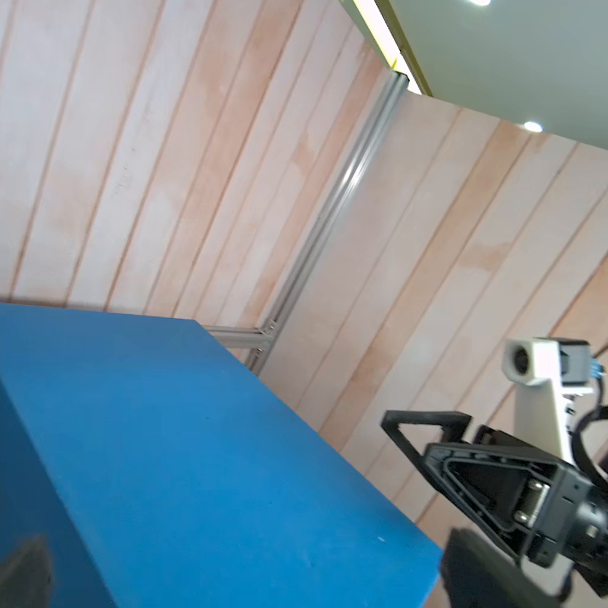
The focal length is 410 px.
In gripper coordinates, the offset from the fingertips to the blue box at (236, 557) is 0.6 centimetres left, 11.7 centimetres down and 7.9 centimetres forward.
